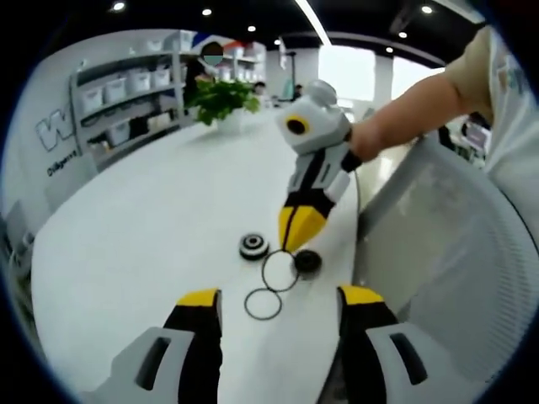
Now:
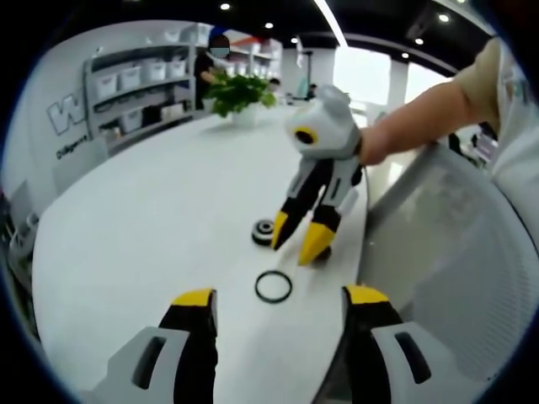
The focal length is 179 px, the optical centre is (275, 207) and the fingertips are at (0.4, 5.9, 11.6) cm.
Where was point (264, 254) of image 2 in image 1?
[252, 271]
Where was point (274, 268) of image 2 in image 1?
[264, 285]
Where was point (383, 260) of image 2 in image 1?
[379, 263]
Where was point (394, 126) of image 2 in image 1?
[384, 120]
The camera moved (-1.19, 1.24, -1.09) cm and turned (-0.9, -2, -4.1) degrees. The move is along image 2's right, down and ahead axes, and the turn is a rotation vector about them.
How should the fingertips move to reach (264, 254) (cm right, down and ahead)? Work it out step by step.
In image 1: (252, 271)
Lens distortion: too large to triangulate
Estimated depth ~ 24.6 cm
Right of the camera ~ -1.7 cm
Down from the camera ~ 6.7 cm
From the fingertips = (right, down, depth) - fingertips = (-1.7, 6.7, 24.6) - (0.4, 5.9, 11.6) = (-2.1, 0.8, 13.0) cm
Would the fingertips close on that exact spot? no
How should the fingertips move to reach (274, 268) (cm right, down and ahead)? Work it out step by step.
In image 1: (264, 285)
Lens distortion: too large to triangulate
Estimated depth ~ 22.7 cm
Right of the camera ~ -0.1 cm
Down from the camera ~ 8.2 cm
From the fingertips = (right, down, depth) - fingertips = (-0.1, 8.2, 22.7) - (0.4, 5.9, 11.6) = (-0.5, 2.3, 11.1) cm
Would the fingertips close on that exact spot? no
